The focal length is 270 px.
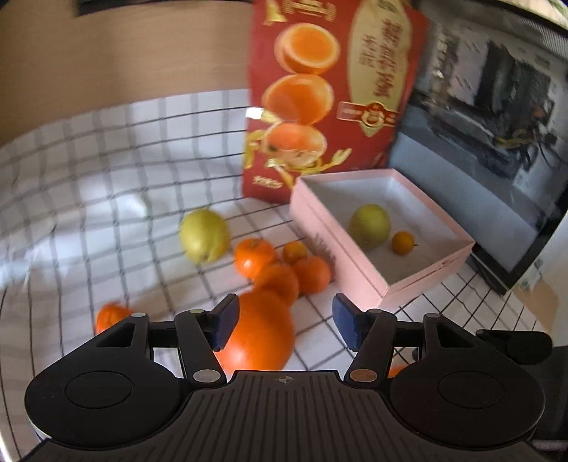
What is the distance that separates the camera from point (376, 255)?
34.9 cm

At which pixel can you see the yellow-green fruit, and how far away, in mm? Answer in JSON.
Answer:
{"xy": [204, 235], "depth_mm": 273}

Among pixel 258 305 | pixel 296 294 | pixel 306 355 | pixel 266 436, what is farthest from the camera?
pixel 296 294

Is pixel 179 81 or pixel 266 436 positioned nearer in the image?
pixel 266 436

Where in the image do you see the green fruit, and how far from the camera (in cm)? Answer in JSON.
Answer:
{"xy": [369, 226], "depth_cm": 32.7}

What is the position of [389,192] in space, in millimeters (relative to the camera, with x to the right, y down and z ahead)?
(188, -73, 444)

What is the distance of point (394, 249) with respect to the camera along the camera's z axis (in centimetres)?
35.6

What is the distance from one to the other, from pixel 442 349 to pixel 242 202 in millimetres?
366

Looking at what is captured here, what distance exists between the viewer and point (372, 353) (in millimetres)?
69

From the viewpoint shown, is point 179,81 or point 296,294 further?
point 179,81

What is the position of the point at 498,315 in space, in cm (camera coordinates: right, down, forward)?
(32.4, 12.3, 28.8)

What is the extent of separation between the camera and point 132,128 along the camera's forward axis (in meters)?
0.298

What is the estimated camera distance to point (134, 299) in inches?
9.95

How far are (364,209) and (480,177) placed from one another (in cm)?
22.4

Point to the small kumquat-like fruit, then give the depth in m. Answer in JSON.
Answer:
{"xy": [404, 242], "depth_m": 0.344}

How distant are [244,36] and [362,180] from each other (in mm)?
285

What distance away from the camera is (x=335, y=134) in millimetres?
345

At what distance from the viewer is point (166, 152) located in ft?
1.136

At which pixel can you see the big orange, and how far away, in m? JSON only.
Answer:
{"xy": [259, 334], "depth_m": 0.184}

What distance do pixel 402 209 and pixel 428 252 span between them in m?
0.093

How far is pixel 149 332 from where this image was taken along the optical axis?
0.266ft
